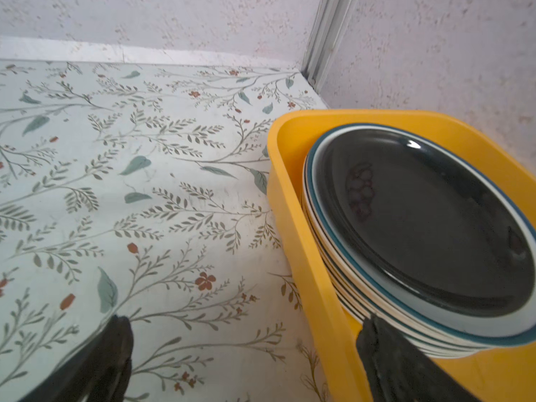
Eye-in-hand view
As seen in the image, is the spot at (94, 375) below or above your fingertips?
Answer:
below
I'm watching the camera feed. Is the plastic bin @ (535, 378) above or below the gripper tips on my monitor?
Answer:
below
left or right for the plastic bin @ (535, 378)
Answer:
right
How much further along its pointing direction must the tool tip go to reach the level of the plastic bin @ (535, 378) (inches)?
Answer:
1.5
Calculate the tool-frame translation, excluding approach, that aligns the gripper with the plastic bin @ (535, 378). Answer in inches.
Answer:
8.5 to the right / 4.3 down
